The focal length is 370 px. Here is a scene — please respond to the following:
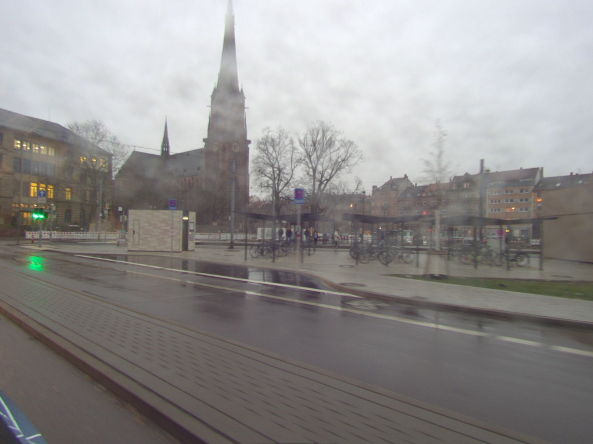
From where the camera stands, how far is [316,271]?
14674 millimetres

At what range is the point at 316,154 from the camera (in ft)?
208

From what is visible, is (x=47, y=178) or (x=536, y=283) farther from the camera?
(x=47, y=178)

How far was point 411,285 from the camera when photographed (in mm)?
10966

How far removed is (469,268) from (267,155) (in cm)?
5223

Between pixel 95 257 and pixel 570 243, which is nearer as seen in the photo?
pixel 95 257

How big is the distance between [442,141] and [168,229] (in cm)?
1805

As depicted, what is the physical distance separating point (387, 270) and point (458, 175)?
5420 millimetres

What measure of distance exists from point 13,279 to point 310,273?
8793mm

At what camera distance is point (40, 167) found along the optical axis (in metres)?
76.0

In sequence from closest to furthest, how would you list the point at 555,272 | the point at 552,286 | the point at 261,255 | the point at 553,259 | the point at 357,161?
1. the point at 552,286
2. the point at 555,272
3. the point at 261,255
4. the point at 553,259
5. the point at 357,161

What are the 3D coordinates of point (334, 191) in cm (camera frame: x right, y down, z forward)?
(661, -502, 6346)

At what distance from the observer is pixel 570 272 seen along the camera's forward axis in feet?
55.6

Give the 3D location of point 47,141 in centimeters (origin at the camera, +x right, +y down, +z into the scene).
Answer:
(-5188, -1626, 7699)

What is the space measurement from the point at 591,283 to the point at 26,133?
90.3 m

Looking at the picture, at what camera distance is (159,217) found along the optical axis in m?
24.9

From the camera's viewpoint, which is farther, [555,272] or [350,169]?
[350,169]

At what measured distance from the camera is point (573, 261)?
2320cm

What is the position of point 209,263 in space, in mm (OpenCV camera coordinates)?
(-4159, 1929, 17611)

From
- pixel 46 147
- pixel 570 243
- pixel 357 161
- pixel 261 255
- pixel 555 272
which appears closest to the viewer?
pixel 555 272

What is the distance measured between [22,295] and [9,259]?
1366 centimetres

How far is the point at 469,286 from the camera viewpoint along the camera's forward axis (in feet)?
37.2

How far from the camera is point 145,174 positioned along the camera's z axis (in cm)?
7386
